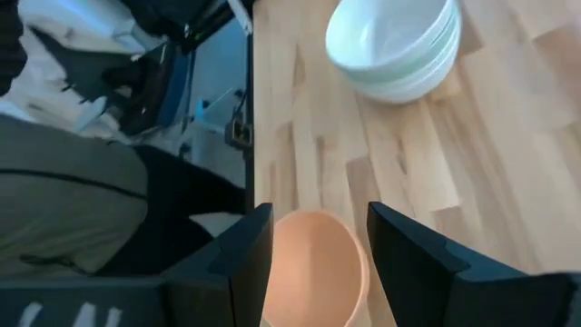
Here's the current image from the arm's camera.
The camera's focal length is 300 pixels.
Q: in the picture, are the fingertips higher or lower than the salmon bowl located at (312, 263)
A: higher
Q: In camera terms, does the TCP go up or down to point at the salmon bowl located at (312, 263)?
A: down
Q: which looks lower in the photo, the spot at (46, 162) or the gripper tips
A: the gripper tips
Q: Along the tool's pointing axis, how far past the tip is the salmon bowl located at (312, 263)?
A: 23.1 centimeters
